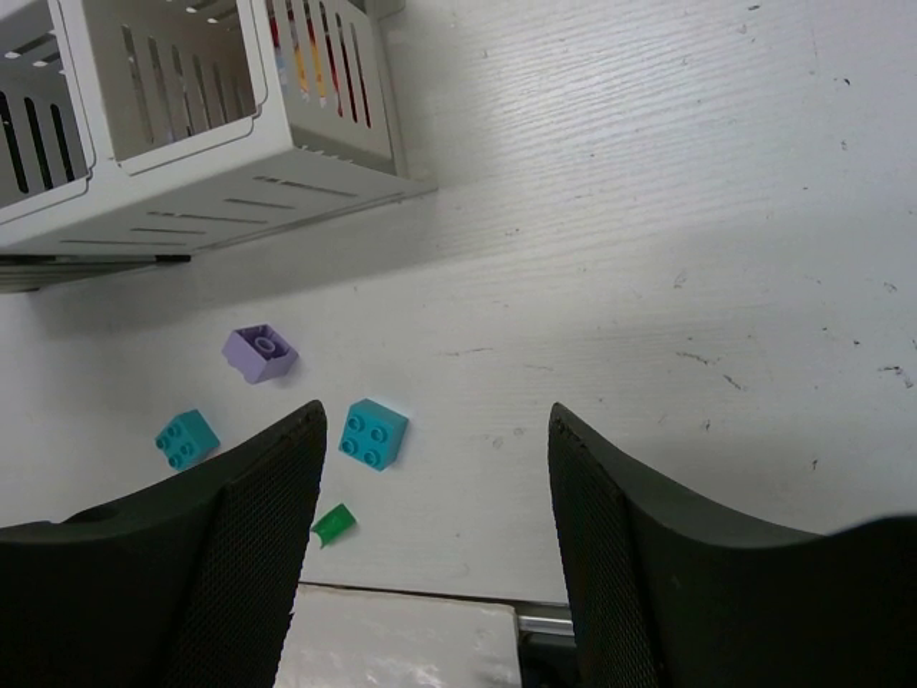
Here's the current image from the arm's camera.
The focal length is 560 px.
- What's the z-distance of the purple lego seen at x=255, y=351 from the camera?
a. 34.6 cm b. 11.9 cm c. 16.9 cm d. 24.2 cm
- a
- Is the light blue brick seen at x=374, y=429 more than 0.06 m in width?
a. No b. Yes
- a
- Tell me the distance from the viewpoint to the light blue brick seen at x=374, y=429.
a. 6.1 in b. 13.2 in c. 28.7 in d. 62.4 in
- b
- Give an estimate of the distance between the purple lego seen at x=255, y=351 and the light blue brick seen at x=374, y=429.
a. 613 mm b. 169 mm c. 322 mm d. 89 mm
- d
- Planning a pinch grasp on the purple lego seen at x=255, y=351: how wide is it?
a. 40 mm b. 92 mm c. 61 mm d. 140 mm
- a
